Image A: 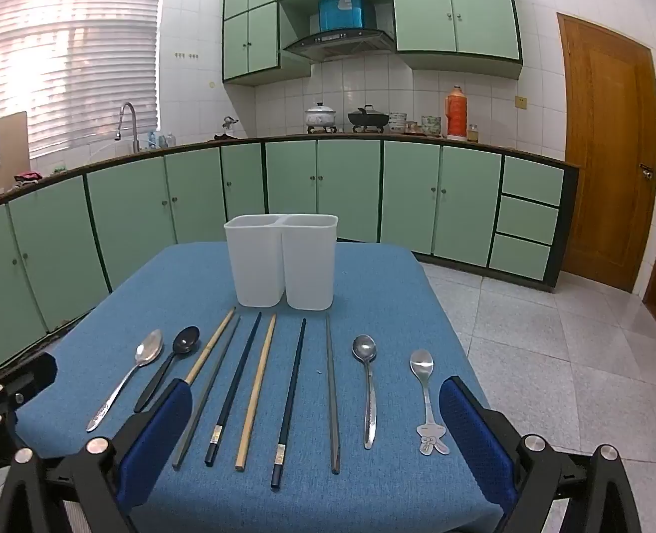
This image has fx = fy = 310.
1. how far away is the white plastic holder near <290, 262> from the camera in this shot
40.1 cm or so.
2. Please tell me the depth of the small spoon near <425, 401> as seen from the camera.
Somewhere near 26.6 cm.
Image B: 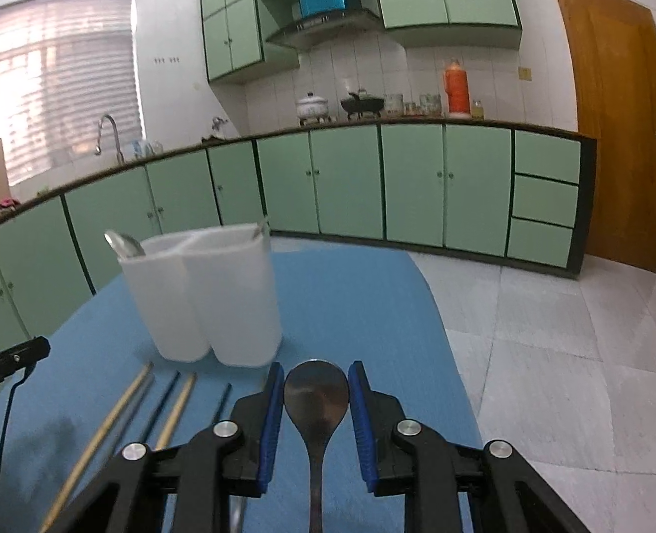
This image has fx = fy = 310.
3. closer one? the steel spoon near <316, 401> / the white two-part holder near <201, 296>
The steel spoon sits closer.
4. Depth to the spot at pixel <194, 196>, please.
Looks like 168.1 cm.
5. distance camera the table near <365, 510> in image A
The camera is 16.7 cm from the table near <365, 510> in image A.
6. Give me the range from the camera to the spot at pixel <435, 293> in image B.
Roughly 133.8 cm from the viewpoint.
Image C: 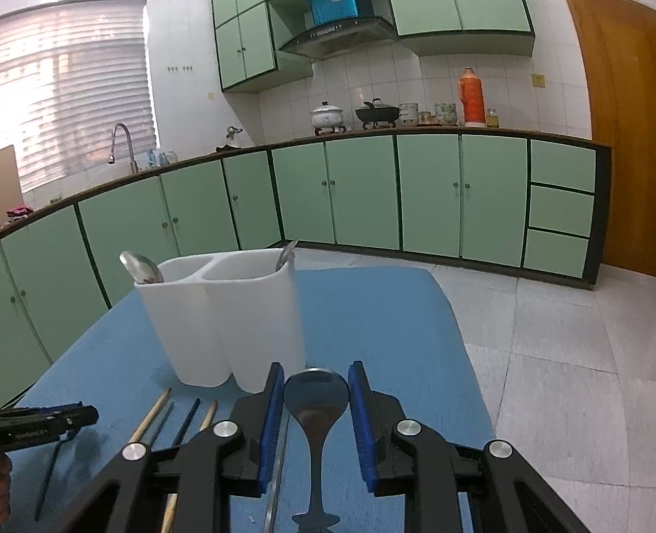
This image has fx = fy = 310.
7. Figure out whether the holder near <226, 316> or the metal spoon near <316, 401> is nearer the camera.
Should be the metal spoon.
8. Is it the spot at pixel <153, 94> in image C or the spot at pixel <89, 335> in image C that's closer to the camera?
That's the spot at pixel <89, 335> in image C.
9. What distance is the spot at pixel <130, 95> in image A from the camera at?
Close to 157.8 cm.
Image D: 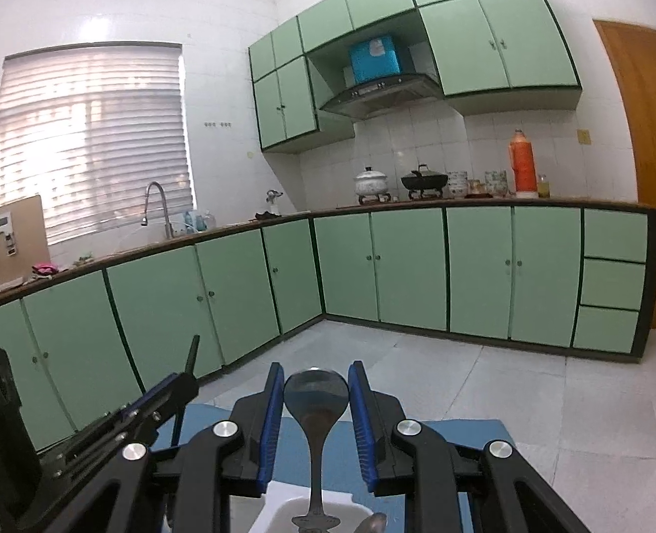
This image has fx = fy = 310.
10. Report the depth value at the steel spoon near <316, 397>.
About 10.5 cm from the camera.
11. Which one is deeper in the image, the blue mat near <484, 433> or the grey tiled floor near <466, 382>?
The grey tiled floor, it's more distant.
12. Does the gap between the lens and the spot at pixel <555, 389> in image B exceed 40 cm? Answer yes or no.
Yes.
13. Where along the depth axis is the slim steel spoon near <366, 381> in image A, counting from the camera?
Estimated at 29.5 cm.
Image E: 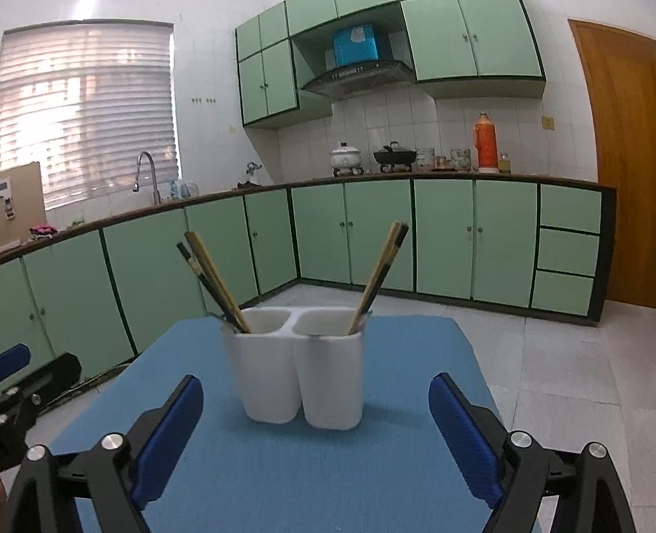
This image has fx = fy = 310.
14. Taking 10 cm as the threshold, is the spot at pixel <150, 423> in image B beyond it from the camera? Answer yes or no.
Yes.
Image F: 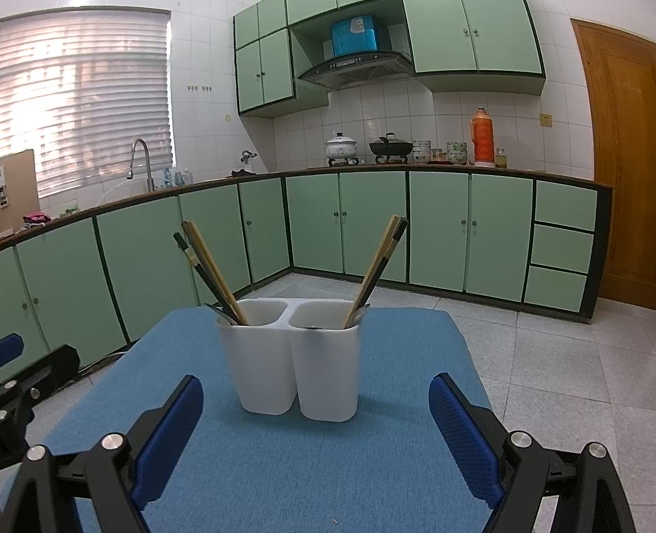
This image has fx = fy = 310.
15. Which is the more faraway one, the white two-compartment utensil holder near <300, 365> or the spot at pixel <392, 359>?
Probably the spot at pixel <392, 359>.
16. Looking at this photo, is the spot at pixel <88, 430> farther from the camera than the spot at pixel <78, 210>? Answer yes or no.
No.
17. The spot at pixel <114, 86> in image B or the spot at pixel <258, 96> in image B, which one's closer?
Closer: the spot at pixel <114, 86> in image B
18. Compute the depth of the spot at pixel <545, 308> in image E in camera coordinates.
139.1 cm from the camera.
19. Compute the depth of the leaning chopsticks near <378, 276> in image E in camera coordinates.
It's about 28.8 cm away.
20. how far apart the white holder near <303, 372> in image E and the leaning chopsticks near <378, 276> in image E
Roughly 11.8 cm.
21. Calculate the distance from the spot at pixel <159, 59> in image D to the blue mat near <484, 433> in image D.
I get 264.6 cm.
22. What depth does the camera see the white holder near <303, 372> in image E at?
Somewhere near 28.8 cm.
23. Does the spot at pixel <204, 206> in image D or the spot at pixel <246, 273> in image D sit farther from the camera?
I think the spot at pixel <204, 206> in image D.
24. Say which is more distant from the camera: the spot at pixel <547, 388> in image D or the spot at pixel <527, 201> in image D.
The spot at pixel <527, 201> in image D, I'd say.
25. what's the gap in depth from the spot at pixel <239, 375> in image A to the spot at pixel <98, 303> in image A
The spot at pixel <98, 303> in image A sits 98.0 cm further back.
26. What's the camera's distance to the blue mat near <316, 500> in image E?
21.4 cm.
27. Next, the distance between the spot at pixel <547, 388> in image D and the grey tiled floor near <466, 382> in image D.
Around 40.1 cm.
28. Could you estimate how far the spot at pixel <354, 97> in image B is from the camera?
166.5 cm, roughly.
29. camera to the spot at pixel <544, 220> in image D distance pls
115.6 cm from the camera.
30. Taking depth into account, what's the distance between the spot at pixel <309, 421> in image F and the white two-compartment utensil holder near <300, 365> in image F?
Approximately 8.0 cm.
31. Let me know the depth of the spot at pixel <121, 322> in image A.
The camera is 38.5 cm from the spot at pixel <121, 322> in image A.
